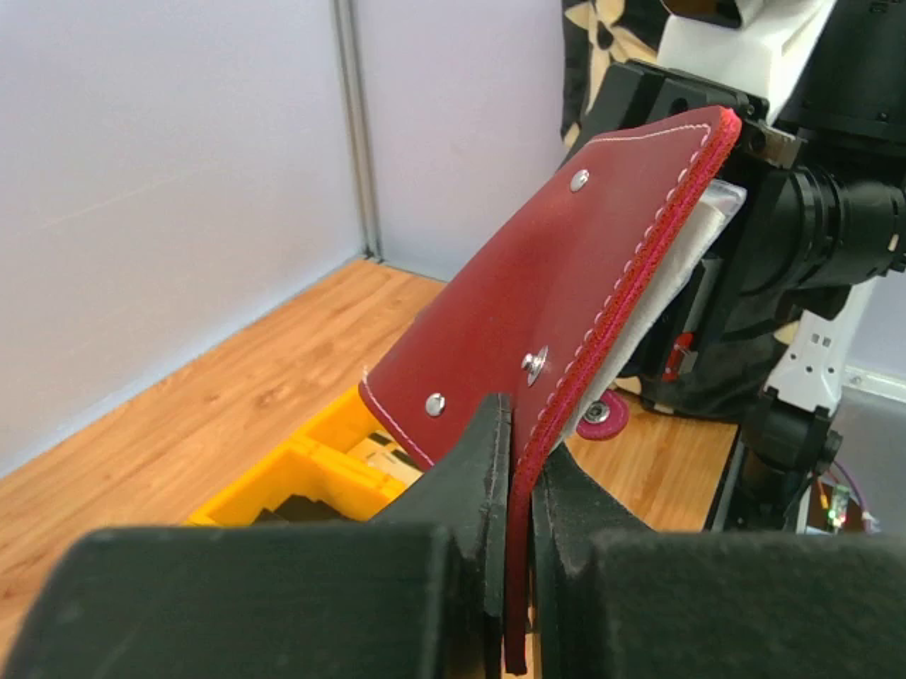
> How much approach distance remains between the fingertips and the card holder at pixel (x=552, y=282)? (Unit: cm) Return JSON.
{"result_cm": 2.1}
